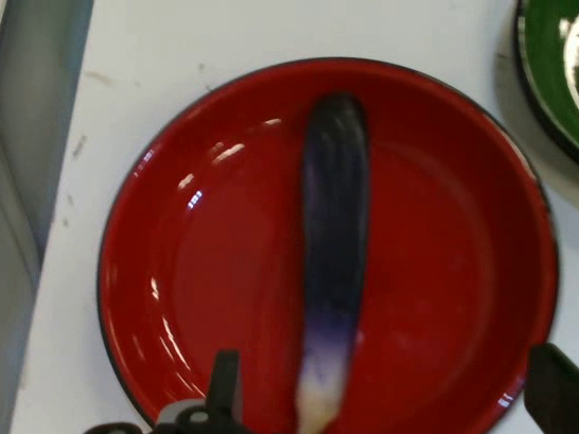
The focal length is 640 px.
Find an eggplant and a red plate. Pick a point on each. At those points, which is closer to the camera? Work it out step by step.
Eggplant: pixel (336, 158), depth ~ 34.3 cm
Red plate: pixel (202, 255), depth ~ 38.9 cm
Comparison: 34.3 < 38.9
Closer: eggplant
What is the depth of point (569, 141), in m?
0.339
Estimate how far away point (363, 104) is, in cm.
37.9
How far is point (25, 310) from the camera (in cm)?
73.2
